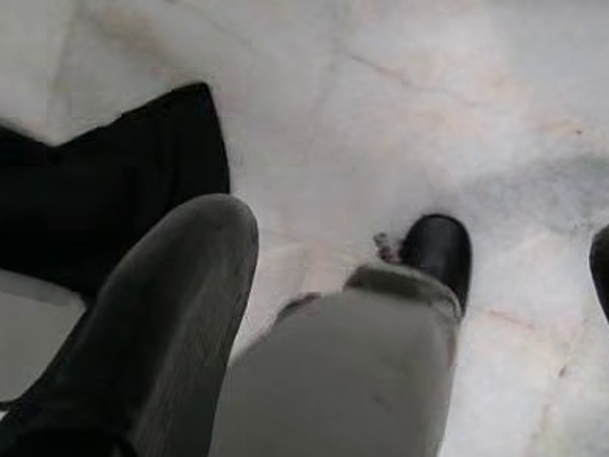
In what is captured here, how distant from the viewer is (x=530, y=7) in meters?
0.570

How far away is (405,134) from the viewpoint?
60.9 centimetres

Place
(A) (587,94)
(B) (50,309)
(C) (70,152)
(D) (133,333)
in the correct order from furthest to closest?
(C) (70,152) > (A) (587,94) > (B) (50,309) > (D) (133,333)

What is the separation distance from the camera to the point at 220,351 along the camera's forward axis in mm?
85

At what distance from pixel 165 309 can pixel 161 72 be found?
62.7cm

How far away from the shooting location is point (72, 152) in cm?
68.4

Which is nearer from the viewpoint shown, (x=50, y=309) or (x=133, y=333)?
(x=133, y=333)

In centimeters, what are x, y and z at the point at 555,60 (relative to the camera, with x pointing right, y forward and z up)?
(23.3, 57.0, 15.6)

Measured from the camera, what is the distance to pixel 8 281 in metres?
0.451

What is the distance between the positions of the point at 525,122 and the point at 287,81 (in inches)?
9.27

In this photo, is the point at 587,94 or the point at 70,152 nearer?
the point at 587,94

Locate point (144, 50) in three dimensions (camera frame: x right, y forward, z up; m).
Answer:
(-0.166, 0.661, 0.183)

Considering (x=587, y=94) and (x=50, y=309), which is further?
(x=587, y=94)

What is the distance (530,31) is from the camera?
22.55 inches

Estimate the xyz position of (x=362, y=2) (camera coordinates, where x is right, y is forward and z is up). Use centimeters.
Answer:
(5.6, 60.5, 21.8)

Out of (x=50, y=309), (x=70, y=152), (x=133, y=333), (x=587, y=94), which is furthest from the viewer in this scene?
(x=70, y=152)

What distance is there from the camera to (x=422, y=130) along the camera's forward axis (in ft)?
1.985

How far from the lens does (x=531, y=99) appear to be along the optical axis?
579 millimetres

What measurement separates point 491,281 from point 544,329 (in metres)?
0.070

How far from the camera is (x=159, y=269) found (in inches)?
3.00

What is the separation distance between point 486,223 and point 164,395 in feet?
1.865

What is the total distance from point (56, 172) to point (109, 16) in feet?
0.561

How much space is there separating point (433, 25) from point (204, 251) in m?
0.562
